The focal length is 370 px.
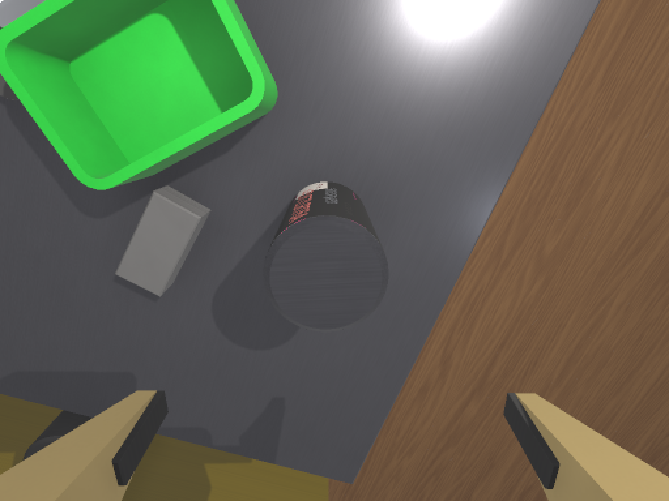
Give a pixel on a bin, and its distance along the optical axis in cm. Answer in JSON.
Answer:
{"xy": [135, 81], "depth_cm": 26.8}

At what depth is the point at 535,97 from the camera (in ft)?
0.91

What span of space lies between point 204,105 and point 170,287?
0.16m

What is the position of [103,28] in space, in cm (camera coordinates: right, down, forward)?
(-15.2, -14.7, 24.5)

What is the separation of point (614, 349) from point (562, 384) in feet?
0.66

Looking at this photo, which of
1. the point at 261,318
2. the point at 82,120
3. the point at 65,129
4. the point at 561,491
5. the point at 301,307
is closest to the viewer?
the point at 561,491

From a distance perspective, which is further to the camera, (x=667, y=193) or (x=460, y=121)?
(x=667, y=193)

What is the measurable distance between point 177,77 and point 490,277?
3.479 ft

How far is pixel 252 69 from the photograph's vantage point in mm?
216

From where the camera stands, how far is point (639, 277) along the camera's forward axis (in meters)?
1.14

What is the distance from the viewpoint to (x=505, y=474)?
1.39m

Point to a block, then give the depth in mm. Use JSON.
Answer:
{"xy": [162, 240], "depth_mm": 281}

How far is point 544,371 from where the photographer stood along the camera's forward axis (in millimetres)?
1242

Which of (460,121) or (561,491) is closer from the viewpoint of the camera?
(561,491)

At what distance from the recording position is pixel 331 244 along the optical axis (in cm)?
18.5

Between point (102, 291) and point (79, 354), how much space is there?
0.07 metres

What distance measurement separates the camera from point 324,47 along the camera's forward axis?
0.27 m

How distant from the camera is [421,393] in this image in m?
1.26

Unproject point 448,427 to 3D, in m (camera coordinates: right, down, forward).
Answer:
(0.404, 0.625, 1.312)
